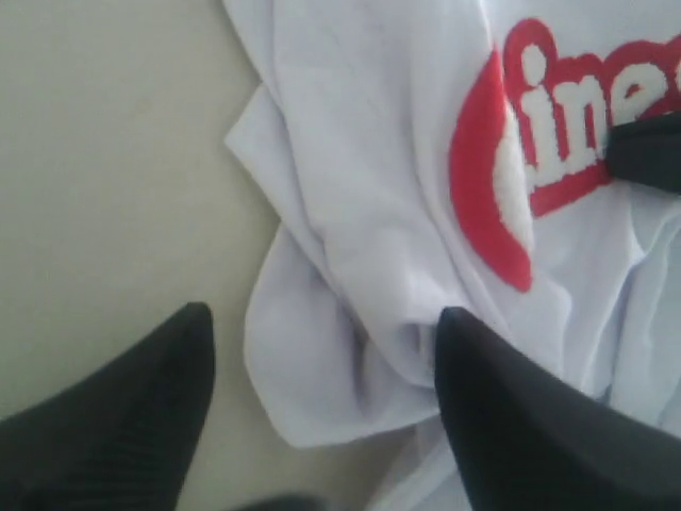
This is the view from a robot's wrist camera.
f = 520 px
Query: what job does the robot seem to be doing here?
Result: handling or folding laundry
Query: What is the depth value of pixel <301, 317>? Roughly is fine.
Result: 165 mm from the camera.
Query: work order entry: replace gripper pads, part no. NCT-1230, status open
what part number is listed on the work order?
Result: the part number listed is NCT-1230.
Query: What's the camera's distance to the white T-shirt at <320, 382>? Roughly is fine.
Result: Its depth is about 168 mm.
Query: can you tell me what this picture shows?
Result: a crumpled white piece of fabric with red and white lettering lies on a plain beige surface, with dark, blurry gripper fingers close to the camera.
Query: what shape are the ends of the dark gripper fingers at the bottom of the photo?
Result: they look blunt and rounded.
